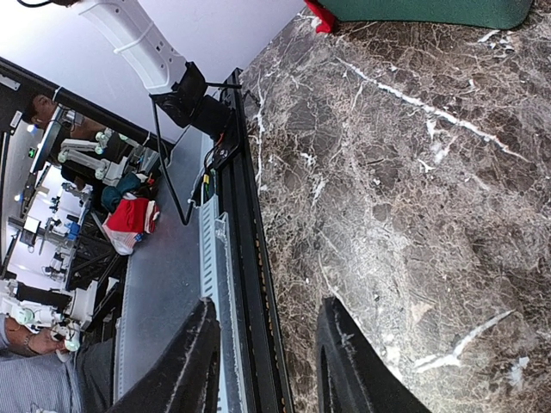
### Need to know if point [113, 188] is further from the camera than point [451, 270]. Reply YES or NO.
YES

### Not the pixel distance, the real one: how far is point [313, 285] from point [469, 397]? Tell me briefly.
About 16cm.

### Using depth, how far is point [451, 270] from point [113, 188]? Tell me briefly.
It's about 74cm.

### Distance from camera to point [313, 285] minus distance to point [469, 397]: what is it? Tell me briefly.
Just about 13cm.

